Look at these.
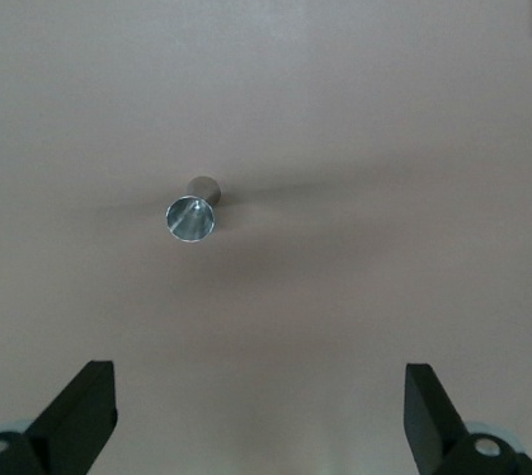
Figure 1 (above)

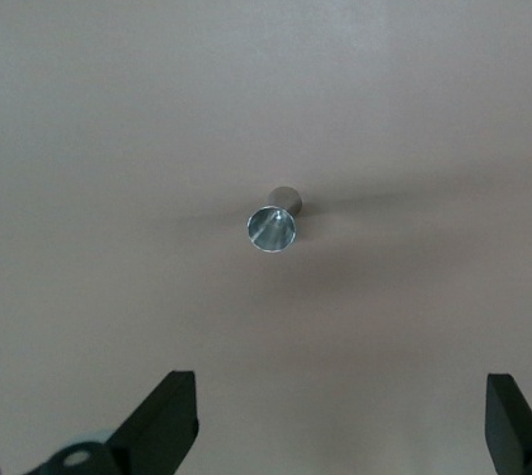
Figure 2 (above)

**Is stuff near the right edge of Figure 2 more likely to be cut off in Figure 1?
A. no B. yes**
A.

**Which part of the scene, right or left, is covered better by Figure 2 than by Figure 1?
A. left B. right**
A.

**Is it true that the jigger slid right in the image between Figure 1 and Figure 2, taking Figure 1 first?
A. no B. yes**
B.

